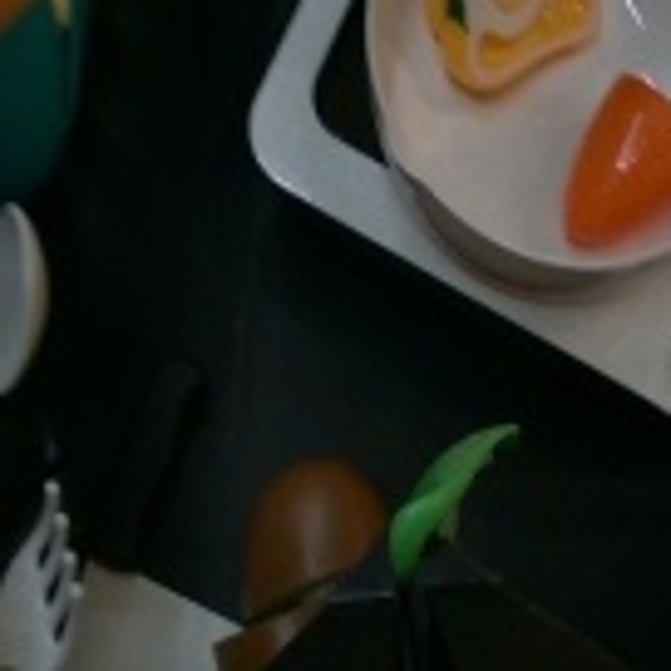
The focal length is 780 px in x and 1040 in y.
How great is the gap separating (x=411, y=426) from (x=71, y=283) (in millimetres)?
121

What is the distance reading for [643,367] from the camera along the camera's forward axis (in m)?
0.229

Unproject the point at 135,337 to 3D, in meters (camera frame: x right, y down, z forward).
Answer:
(-0.066, 0.001, 0.265)

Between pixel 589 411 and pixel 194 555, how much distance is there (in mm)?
136

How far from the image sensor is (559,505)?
250mm

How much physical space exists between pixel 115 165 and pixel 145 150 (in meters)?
0.011

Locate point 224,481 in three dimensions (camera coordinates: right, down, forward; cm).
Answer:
(-3.6, 3.5, 25.0)

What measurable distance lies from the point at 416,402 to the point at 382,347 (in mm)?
19

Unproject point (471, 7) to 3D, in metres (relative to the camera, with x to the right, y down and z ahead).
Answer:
(0.042, -0.075, 0.243)

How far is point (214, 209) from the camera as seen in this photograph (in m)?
0.281

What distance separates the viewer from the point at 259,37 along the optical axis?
0.990 feet

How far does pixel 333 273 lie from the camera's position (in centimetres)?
27.3

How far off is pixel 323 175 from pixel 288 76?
0.031m

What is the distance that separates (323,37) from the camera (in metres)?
0.266

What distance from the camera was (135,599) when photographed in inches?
9.20

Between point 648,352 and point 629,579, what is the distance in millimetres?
57

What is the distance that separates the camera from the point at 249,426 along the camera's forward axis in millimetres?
256

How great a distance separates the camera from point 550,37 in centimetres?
25.5
